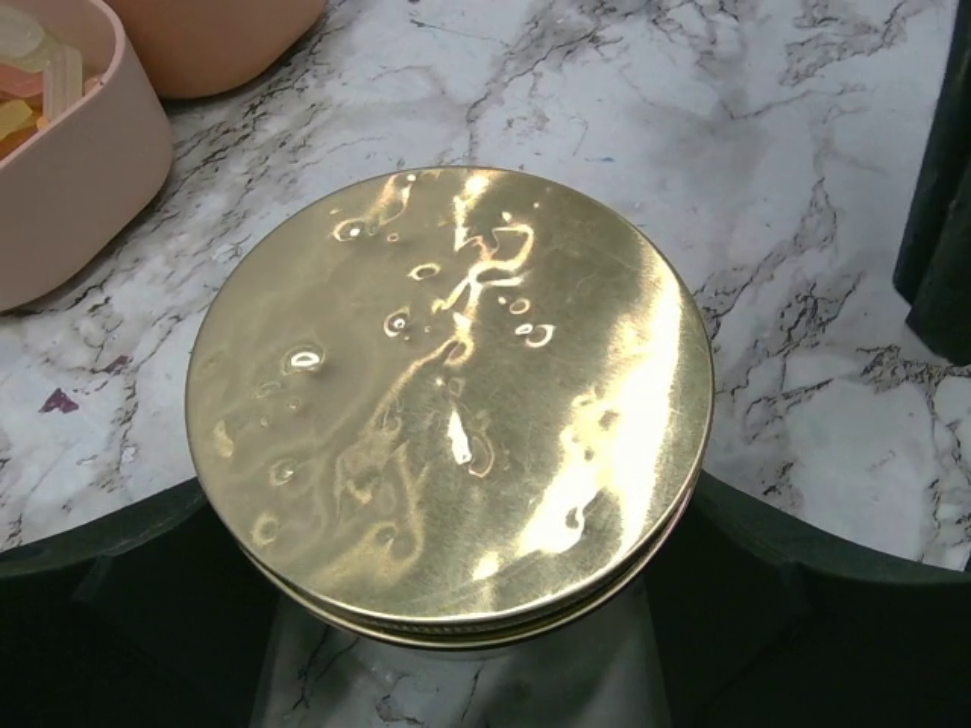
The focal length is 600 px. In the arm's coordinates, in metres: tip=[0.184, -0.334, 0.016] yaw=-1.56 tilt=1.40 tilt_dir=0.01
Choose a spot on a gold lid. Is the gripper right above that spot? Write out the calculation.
Gold lid: pixel (449, 393)
Going straight down, the gripper lands at: (463, 446)
Error right in the picture ~ -0.001 m
Error up in the picture ~ -0.018 m (measured in the arm's xy plane; from this camera angle, the point appears above the landing spot)
Picture right, in the arm's axes = (cos(yaw), sin(yaw)) = (cos(-1.56), sin(-1.56)) = (0.011, -1.000)
Picture up, in the arm's axes = (-sin(yaw), cos(yaw)) = (1.000, 0.011)
Move = error right * picture right + error up * picture up = -0.001 * (0.011, -1.000) + (-0.018) * (1.000, 0.011) = (-0.018, 0.001) m
Goal = tip + move = (0.184, -0.334) + (-0.018, 0.001) = (0.166, -0.333) m
Distance to move = sqrt((-0.018)**2 + 0.001**2) = 0.018 m
Lined up (within 0.02 m)? 0.018 < 0.02, so yes
